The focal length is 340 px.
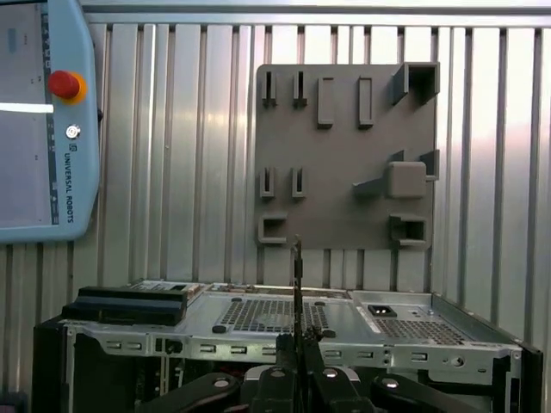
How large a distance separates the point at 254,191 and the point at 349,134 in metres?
0.128

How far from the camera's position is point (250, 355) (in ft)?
0.781

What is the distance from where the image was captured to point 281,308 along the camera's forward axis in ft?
1.038

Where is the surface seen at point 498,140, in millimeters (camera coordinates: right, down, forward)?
(264, -83, 398)

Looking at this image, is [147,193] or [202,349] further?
[147,193]

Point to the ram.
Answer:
(298, 274)

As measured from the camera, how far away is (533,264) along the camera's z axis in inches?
15.58

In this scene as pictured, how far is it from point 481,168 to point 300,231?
225mm

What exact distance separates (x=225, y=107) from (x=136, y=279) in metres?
0.234

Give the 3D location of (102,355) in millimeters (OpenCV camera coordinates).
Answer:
(-151, 128, 298)

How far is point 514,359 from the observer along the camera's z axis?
235mm

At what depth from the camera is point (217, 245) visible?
0.410 m

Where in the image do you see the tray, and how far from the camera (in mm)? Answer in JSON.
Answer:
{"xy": [343, 173], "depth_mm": 398}

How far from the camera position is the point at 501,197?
0.397 metres

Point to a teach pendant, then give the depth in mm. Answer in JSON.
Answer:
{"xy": [43, 120], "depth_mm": 389}

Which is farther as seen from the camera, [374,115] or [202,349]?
[374,115]

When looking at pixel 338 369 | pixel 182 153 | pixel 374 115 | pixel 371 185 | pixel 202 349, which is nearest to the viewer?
pixel 338 369

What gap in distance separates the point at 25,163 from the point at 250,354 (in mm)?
348

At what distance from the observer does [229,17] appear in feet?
1.351

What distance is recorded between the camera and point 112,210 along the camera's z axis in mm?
415
